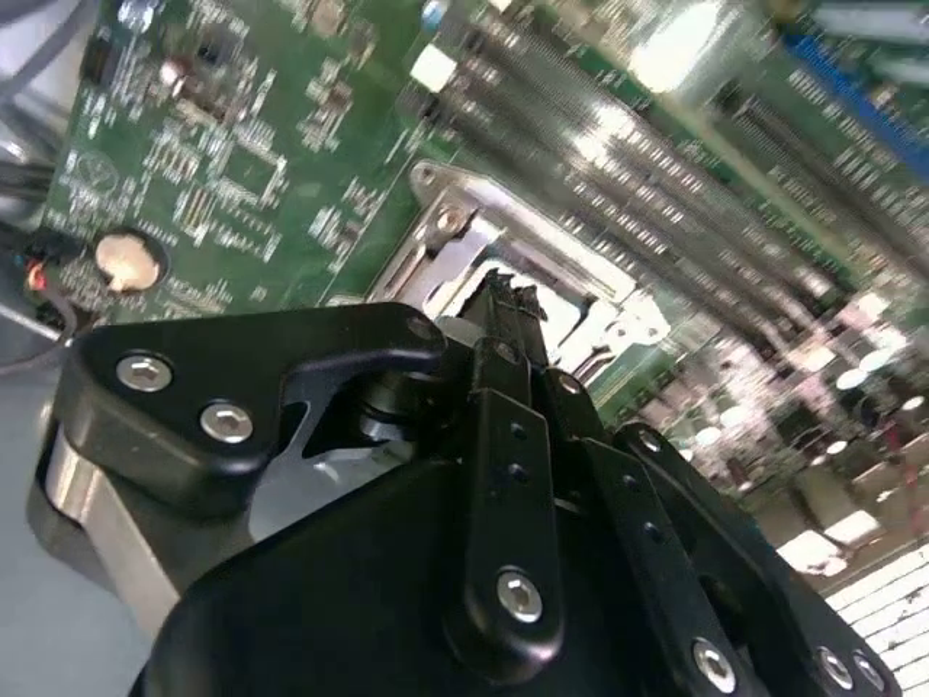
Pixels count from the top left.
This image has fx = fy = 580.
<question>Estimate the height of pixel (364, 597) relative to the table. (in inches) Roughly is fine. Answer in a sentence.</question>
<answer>It's 5 inches up.</answer>
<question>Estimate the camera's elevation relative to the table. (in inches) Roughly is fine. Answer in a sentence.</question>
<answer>It's 7 inches up.</answer>
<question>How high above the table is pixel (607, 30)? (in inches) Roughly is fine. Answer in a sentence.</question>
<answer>Its height is 0 inches.</answer>
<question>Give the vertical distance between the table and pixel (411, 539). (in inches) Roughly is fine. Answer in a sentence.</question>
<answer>It's 5 inches up.</answer>
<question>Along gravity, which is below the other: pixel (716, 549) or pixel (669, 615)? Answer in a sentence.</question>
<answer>It's pixel (716, 549).</answer>
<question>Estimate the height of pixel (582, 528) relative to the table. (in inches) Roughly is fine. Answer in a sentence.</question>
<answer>It's 4 inches up.</answer>
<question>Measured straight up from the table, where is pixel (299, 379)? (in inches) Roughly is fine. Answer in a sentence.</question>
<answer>It's 4 inches up.</answer>
